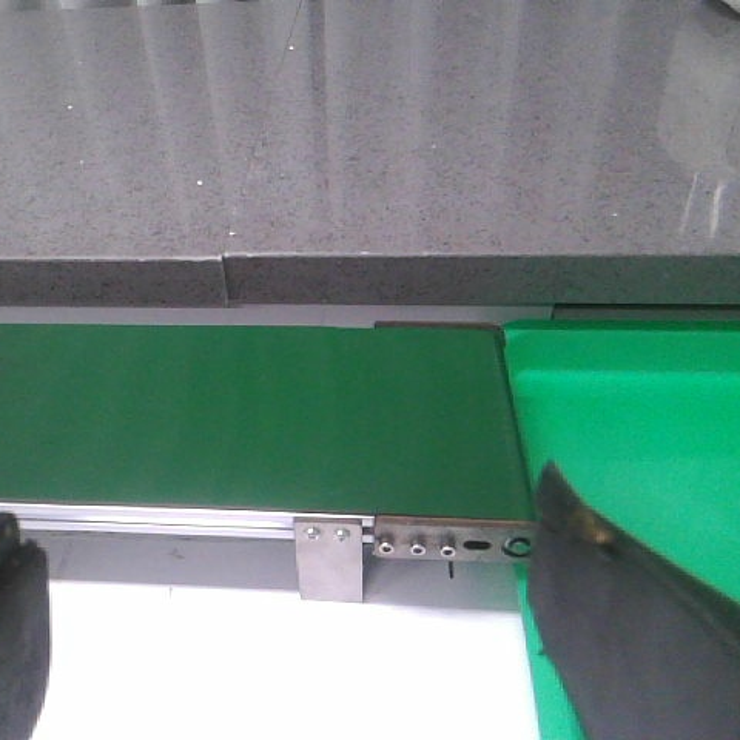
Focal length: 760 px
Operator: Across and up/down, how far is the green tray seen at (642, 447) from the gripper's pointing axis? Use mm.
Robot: Right by 230mm, down by 153mm.
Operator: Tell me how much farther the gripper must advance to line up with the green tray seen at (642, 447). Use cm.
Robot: 33.1cm.
